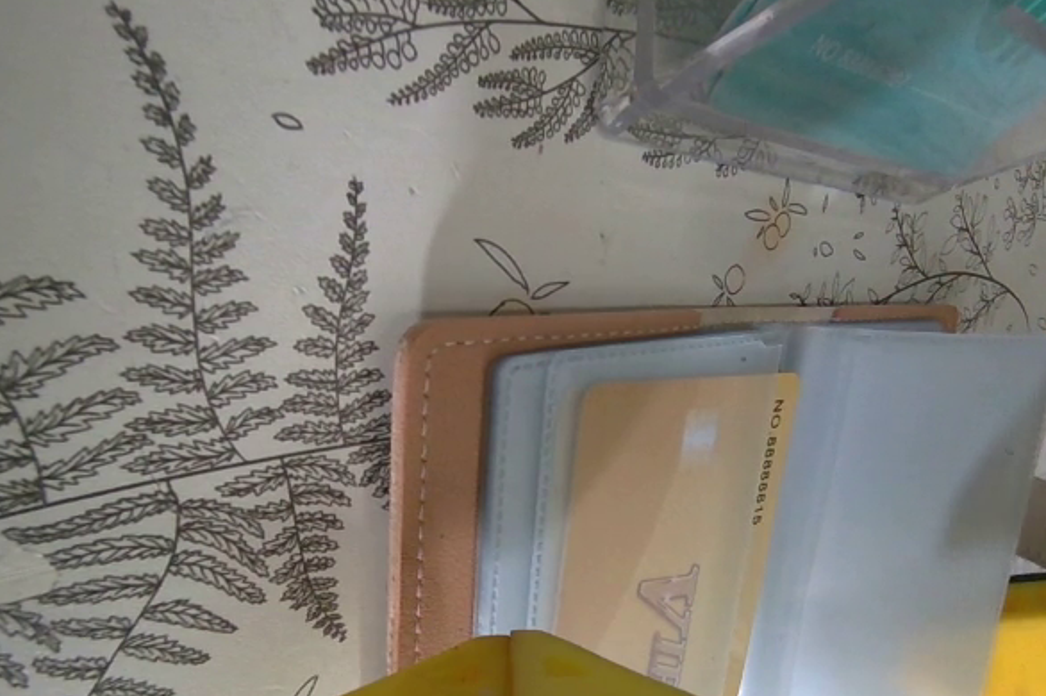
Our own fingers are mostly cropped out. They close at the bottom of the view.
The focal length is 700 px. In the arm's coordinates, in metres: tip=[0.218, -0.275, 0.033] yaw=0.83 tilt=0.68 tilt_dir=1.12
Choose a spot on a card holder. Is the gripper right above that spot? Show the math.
Card holder: pixel (406, 520)
Going straight down, the gripper lands at: (469, 634)
Gap right in the picture ≈ -0.009 m
Gap up in the picture ≈ 0.020 m
Picture right, in the arm's axes = (cos(yaw), sin(yaw)) = (cos(0.83), sin(0.83)) = (0.675, 0.738)
Picture up, in the arm's axes = (-sin(yaw), cos(yaw)) = (-0.738, 0.675)
Move = gap right · picture right + gap up · picture up = -0.009 · (0.675, 0.738) + 0.020 · (-0.738, 0.675) = (-0.021, 0.007) m
Goal = tip + move = (0.218, -0.275) + (-0.021, 0.007) = (0.197, -0.268) m
Length of the move = √((-0.021)² + 0.007²) = 0.022 m
Lined up (within 0.02 m)? 0.022 ≥ 0.02, so no
